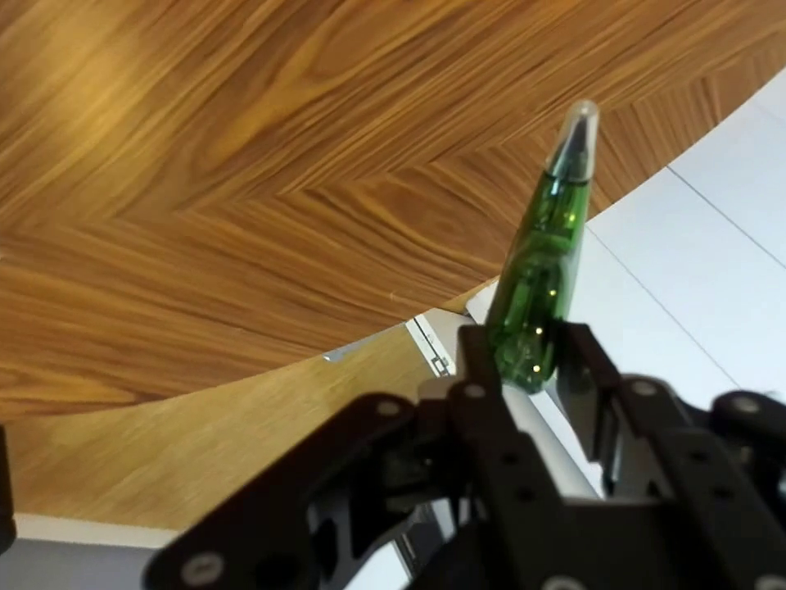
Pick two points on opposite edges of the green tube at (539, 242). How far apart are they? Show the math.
Physical span ≈ 1.8 cm
Opposite edges: (515, 236), (578, 252)
Span in the image = √((578 - 515)² + (252 - 236)²) = 65 px
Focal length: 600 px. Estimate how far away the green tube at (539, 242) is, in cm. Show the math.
Distance from the camera = focal length × physical span / span in the image = 600 × 1.8 / 65 = 16.6 cm
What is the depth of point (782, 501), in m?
0.12
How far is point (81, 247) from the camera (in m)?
0.32
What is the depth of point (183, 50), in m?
0.27
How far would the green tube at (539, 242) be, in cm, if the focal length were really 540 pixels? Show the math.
Distance from the camera = focal length × physical span / span in the image = 540 × 1.8 / 65 = 15.0 cm
